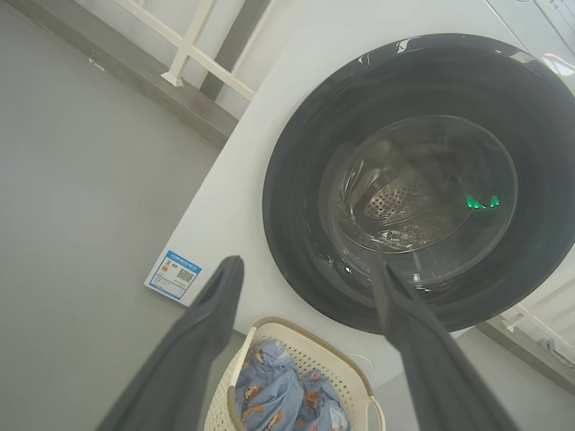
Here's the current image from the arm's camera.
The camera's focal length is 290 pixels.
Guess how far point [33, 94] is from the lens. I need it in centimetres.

79.9 cm

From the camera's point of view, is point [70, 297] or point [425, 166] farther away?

point [70, 297]

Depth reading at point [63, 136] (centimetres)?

76.7 cm

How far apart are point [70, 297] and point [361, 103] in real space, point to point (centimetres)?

55.7 cm

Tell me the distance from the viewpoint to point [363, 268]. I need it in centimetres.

52.7 cm

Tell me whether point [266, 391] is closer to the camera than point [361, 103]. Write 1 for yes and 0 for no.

0

